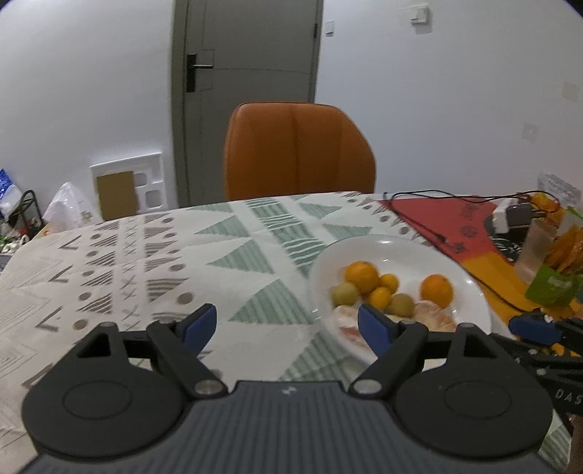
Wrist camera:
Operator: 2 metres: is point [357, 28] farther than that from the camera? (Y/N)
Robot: N.
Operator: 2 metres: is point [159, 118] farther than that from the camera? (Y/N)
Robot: N.
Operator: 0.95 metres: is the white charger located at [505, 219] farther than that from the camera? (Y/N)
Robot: N.
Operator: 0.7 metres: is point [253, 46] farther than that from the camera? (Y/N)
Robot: Y.
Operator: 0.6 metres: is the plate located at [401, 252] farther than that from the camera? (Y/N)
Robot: N.
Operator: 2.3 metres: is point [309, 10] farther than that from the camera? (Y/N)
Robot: N.
